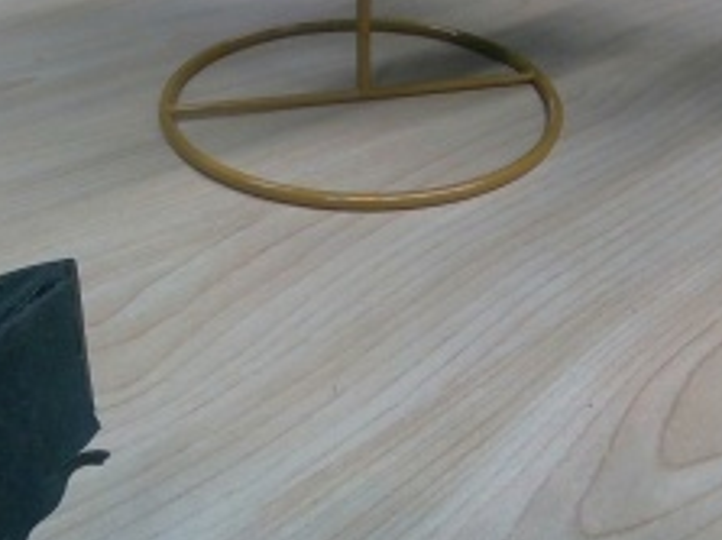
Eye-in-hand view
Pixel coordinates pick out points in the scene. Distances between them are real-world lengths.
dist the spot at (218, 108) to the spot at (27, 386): 21.0cm
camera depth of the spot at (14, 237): 21.2cm
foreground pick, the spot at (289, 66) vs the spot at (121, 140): the spot at (121, 140)
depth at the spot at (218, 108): 27.2cm
